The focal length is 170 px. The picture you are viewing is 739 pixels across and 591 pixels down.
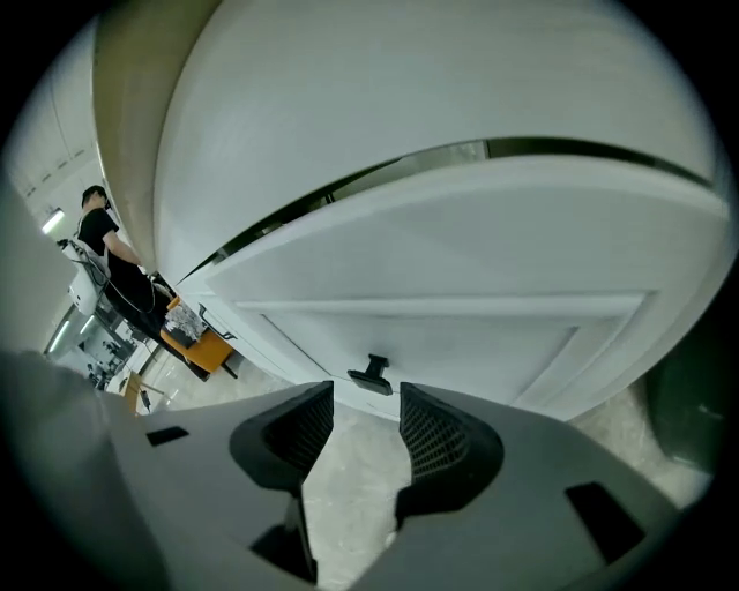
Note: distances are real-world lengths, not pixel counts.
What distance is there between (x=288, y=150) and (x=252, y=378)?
3.940 feet

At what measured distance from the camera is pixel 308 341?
14.9cm

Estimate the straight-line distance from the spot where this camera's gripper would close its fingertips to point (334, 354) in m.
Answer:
0.050

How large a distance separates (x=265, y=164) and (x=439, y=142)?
5.6 cm

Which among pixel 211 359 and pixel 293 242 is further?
pixel 211 359

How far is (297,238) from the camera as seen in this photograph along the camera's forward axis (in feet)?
0.215

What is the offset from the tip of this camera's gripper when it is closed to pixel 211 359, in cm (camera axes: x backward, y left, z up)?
(-70.2, 92.0, -31.4)

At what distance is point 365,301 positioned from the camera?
7.9cm

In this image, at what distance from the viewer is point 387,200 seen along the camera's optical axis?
0.044 meters

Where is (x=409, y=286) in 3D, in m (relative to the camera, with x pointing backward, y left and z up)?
(-0.064, -0.016, 0.004)

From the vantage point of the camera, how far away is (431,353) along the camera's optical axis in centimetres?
9.5

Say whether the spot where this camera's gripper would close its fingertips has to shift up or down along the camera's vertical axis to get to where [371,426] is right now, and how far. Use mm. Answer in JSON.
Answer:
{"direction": "down", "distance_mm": 403}

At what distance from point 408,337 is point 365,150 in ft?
0.274

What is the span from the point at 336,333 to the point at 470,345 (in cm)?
8.2

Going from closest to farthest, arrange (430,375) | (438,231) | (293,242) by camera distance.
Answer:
(438,231), (293,242), (430,375)

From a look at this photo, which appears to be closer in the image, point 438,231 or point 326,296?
point 438,231

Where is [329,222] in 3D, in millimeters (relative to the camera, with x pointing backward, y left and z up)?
(-56, 13, 26)

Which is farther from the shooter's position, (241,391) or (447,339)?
(241,391)

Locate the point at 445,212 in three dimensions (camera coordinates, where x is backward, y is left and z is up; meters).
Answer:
(-0.041, -0.021, 0.023)

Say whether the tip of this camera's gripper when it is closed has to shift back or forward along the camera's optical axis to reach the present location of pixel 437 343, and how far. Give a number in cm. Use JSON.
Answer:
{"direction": "back", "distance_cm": 2.0}

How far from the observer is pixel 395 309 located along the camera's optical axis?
0.074 meters

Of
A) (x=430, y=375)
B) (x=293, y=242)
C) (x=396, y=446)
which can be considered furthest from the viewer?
(x=396, y=446)

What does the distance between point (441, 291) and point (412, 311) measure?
0.016 meters

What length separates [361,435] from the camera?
52.5 centimetres

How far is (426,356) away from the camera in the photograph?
0.324 ft

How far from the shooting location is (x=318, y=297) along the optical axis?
9.0 centimetres

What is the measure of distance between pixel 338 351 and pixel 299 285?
74mm
